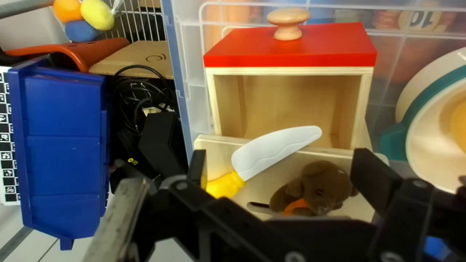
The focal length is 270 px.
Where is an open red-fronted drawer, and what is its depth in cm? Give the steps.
Location: (251, 45)
Edge pixels: (208, 86), (370, 86)
Apparent size = 370 - 208 = 162 px
Real size ≈ 11.4 cm
Distance = focal length * real size / apparent size = 270 * 11.4 / 162 = 19.0 cm
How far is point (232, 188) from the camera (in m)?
0.226
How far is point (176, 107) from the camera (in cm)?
51.7
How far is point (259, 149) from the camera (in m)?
0.210
